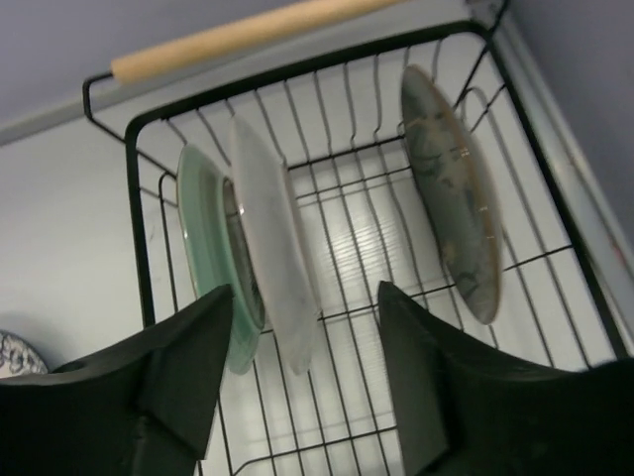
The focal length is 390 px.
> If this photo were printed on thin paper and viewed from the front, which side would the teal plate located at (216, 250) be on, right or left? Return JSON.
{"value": "left"}
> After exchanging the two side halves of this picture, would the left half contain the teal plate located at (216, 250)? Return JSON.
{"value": "no"}
